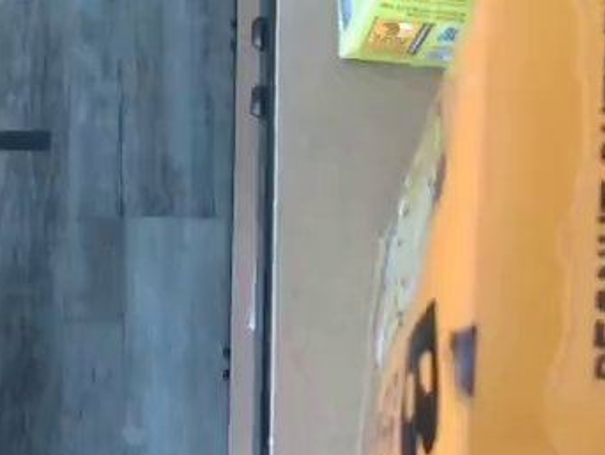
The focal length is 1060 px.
Operator: Hey, which is nearer the camera, pixel <268, 16> or pixel <188, 199>?
Robot: Pixel <268, 16>.
Operator: in the picture how much farther away pixel <154, 4> is than pixel <301, 238>
[cm]
Robot: 78.2 centimeters.
Operator: How far into the scene is pixel <287, 78>, counting from the camera in cm?
Robot: 28.0 centimeters.
Operator: Which is the more faraway one, pixel <393, 131> or pixel <145, 43>?
Robot: Pixel <145, 43>.
Operator: I need the actual distance from pixel <287, 78> to pixel <268, 16>, not the on-screen one. [cm]
Robot: 2.6 centimeters.
